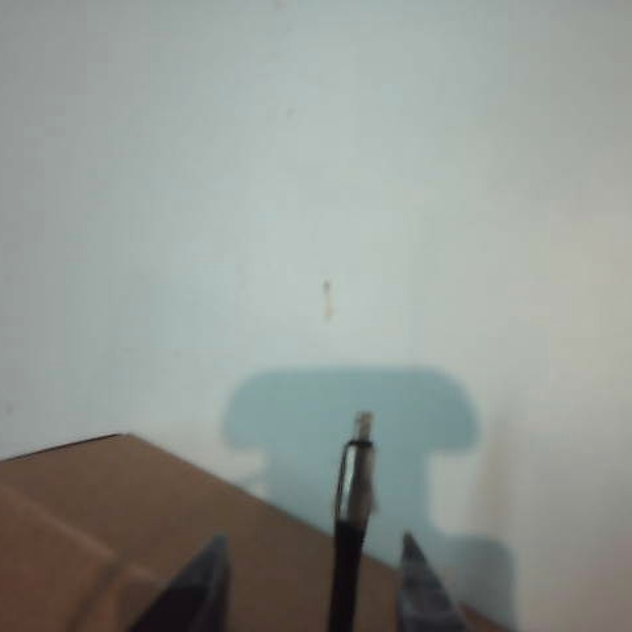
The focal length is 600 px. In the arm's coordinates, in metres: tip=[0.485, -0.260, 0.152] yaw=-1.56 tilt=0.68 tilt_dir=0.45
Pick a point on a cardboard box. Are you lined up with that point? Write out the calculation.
Cardboard box: pixel (69, 536)
Spot straight below the gripper: (448, 465)
Offset right in the image ~ -0.083 m
Offset up in the image ~ -0.014 m
Image right, in the arm's axes = (cos(yaw), sin(yaw)) = (cos(-1.56), sin(-1.56)) = (0.011, -1.000)
Image up, in the arm's axes = (-sin(yaw), cos(yaw)) = (1.000, 0.011)
Move = offset right * image right + offset up * image up = -0.083 * (0.011, -1.000) + (-0.014) * (1.000, 0.011) = (-0.015, 0.083) m
New position = tip + move = (0.485, -0.260) + (-0.015, 0.083) = (0.470, -0.177) m
Distance to move = sqrt((-0.015)**2 + 0.083**2) = 0.084 m
Lined up (within 0.02 m)? 0.084 >= 0.02, so no
